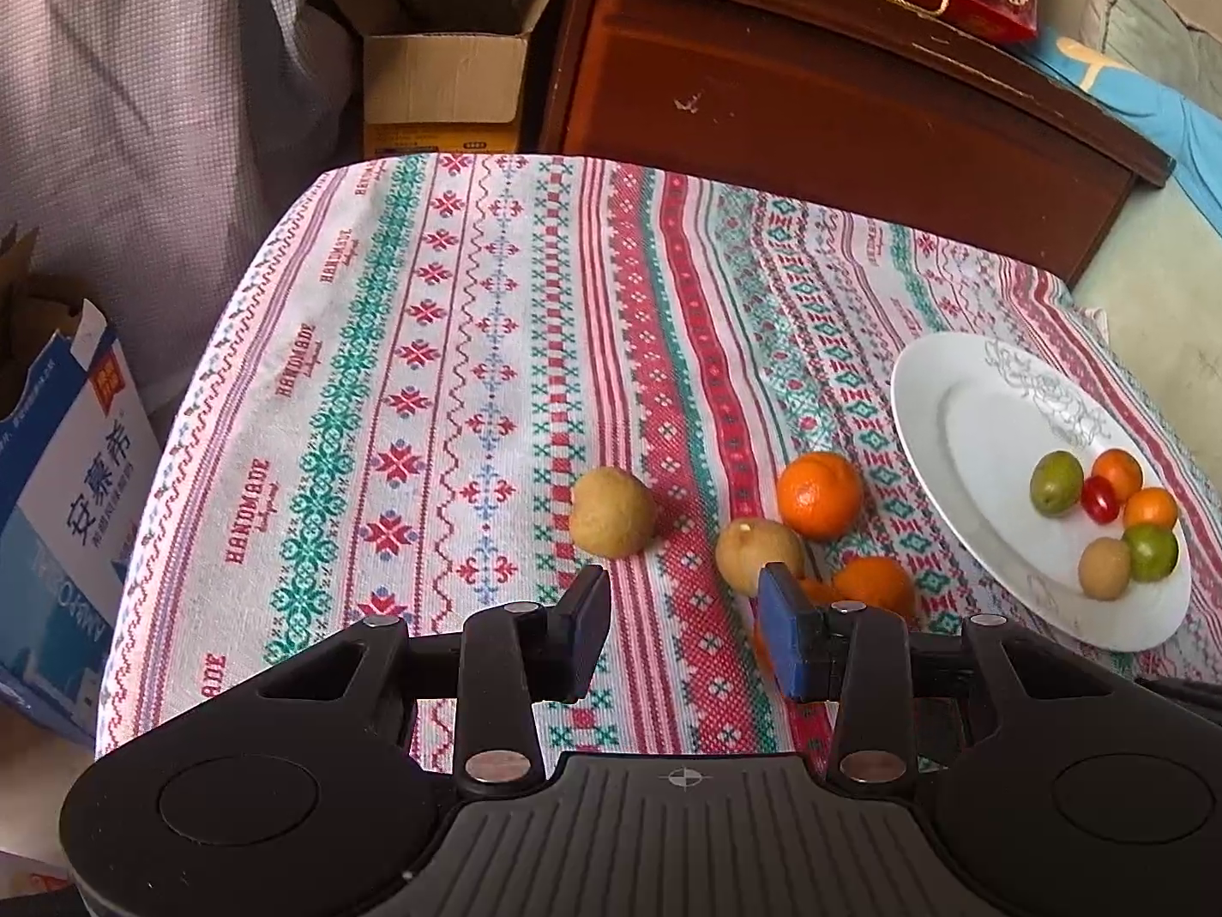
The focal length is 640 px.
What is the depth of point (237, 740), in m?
0.054
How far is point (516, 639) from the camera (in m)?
0.094
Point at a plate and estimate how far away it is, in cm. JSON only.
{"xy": [978, 408], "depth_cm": 31.6}
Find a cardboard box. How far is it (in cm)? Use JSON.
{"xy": [436, 91], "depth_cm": 39.8}
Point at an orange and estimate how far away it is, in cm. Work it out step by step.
Position in the image: (816, 490)
Edges: (820, 451), (820, 539)
Span in pixels = 539 − 451 = 88 px
Actual span ≈ 3.1 cm
Distance = focal length × actual span ÷ span in pixels = 640 × 3.1 ÷ 88 = 22.5 cm
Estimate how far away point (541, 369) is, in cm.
25.4
